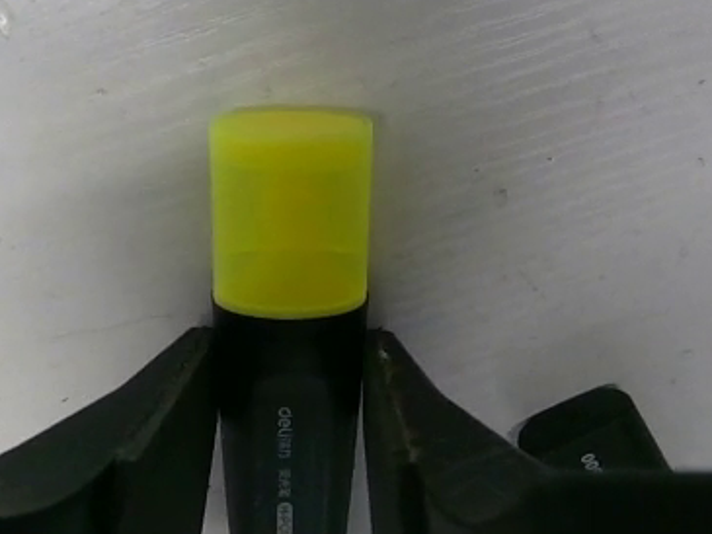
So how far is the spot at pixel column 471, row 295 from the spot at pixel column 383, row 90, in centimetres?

about 4.3 centimetres

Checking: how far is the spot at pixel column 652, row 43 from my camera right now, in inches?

about 5.0 inches

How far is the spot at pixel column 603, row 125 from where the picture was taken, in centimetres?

about 13.4 centimetres

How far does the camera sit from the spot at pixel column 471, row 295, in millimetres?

about 147 millimetres

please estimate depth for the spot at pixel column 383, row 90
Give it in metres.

about 0.130 metres

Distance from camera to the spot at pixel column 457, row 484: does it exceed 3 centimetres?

yep

